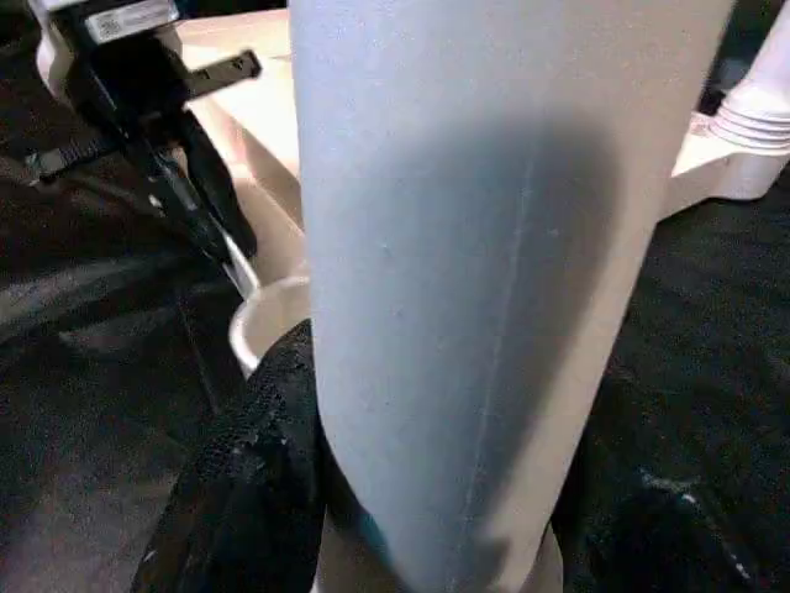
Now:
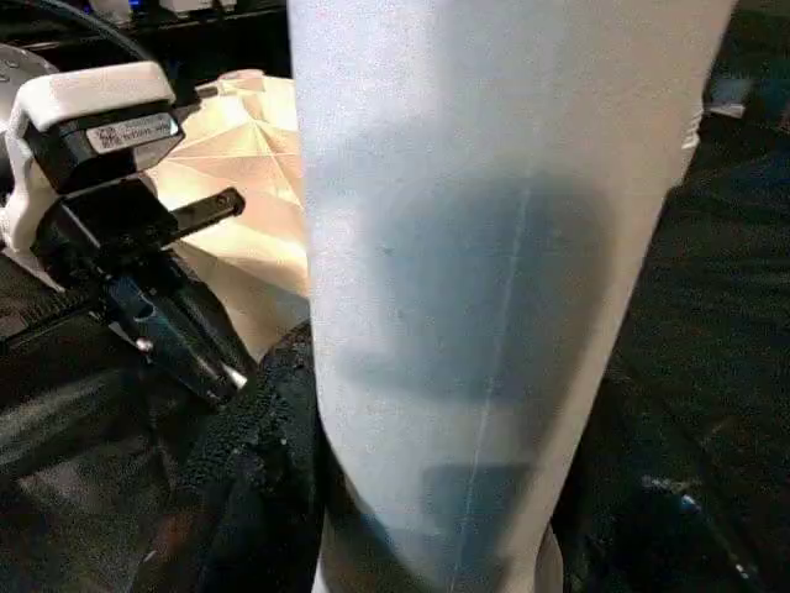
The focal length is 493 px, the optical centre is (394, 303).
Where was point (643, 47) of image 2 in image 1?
out of view
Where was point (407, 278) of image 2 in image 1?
moved
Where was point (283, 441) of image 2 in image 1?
on the gripper
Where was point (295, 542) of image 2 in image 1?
on the gripper
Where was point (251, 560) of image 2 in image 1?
on the gripper
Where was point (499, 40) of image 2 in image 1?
out of view
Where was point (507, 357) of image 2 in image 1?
on the gripper
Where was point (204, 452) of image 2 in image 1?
on the gripper
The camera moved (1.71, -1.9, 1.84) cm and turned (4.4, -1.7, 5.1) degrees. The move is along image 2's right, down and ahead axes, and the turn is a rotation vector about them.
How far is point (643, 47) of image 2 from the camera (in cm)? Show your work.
Same point in image 1: out of view, so can't triangulate
Depth ≈ 4.0 cm
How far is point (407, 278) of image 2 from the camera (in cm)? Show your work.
Same point in image 1: it moved, so can't triangulate
Depth ≈ 5.2 cm
